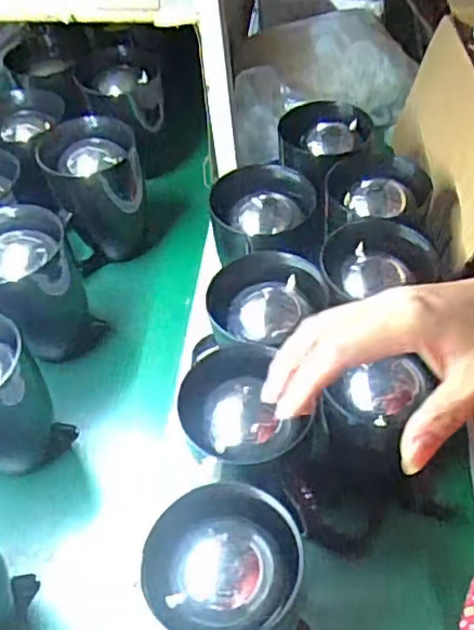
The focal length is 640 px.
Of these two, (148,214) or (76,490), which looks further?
(148,214)

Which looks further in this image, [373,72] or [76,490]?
[373,72]

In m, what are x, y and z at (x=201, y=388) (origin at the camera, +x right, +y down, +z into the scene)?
(-0.032, 0.070, 0.602)

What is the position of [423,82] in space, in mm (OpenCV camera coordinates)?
(296, -366, 997)

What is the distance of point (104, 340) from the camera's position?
89.7 centimetres

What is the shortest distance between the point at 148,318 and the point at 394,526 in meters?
0.458

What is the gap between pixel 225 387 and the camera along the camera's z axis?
1.992 feet

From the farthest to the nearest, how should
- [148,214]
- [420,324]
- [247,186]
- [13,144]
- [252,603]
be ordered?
[148,214] > [13,144] > [247,186] > [252,603] > [420,324]

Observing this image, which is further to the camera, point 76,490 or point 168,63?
point 168,63

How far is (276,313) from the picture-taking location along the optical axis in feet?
2.184

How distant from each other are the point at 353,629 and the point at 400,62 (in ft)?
3.112

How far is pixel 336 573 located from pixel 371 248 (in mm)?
353

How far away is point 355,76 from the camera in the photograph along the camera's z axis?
1087 mm

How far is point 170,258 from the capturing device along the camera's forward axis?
1025mm

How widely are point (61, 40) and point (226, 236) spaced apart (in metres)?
0.557

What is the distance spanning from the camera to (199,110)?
1196 millimetres

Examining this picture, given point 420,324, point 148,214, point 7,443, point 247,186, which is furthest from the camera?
point 148,214

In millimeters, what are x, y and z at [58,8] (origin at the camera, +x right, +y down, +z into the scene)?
(-228, -397, 864)

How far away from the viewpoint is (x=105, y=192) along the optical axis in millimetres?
908

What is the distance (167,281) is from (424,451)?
714 mm

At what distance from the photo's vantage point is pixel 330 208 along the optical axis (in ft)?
2.441

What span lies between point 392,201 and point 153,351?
40.9 cm

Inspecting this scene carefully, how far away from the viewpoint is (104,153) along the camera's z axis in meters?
0.889
